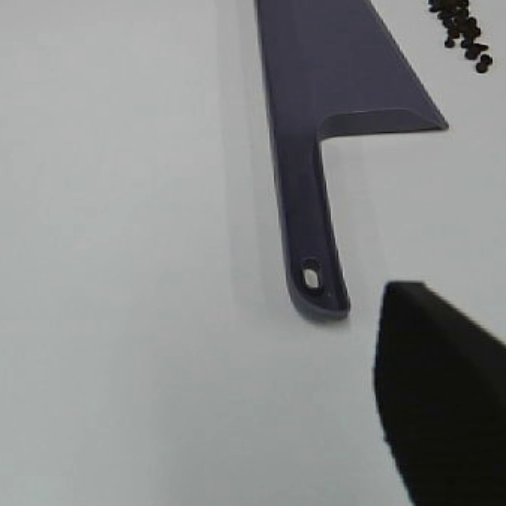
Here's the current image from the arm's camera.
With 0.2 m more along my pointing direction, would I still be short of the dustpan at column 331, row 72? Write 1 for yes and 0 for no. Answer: 1
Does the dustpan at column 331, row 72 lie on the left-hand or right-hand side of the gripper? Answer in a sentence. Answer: The side of the gripper that the dustpan at column 331, row 72 is on is the right.
